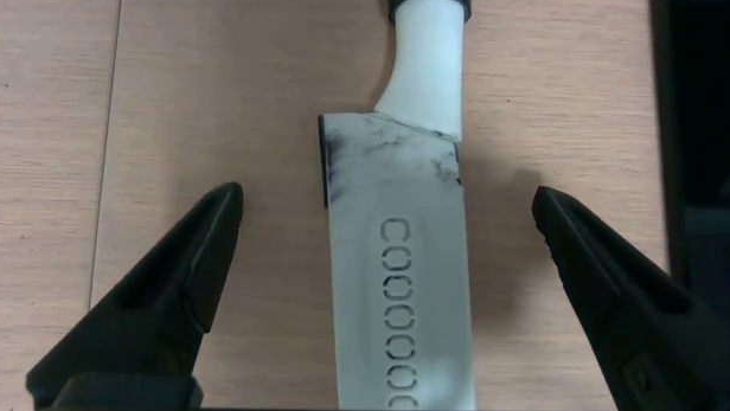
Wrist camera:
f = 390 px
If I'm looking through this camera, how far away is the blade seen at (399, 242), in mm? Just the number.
129

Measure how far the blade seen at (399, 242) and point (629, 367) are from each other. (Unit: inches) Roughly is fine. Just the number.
3

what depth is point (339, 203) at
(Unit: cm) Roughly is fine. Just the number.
13

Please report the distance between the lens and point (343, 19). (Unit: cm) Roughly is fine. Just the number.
16

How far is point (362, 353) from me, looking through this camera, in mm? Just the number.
127

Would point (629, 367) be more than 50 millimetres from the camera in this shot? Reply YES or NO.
YES.

